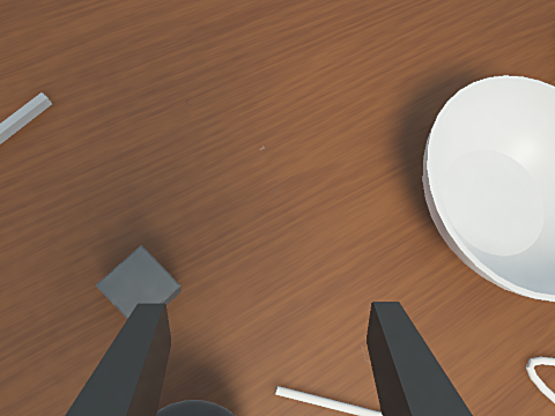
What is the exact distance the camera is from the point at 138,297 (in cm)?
20.1

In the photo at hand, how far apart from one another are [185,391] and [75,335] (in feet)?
0.19

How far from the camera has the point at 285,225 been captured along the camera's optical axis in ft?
0.82

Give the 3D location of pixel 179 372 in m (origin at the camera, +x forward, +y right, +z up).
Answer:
(0.220, -0.047, -0.079)

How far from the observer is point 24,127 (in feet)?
0.79

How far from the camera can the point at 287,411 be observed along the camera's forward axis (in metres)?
0.22

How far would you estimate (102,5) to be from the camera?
0.881 ft

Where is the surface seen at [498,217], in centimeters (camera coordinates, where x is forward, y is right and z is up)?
(27.3, 13.3, -0.6)

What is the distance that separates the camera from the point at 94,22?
26.4cm

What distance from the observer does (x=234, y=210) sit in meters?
0.25

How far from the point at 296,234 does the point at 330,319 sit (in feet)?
0.16

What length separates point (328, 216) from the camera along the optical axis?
0.844 feet

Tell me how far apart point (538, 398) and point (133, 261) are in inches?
8.96

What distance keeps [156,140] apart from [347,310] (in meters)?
0.14
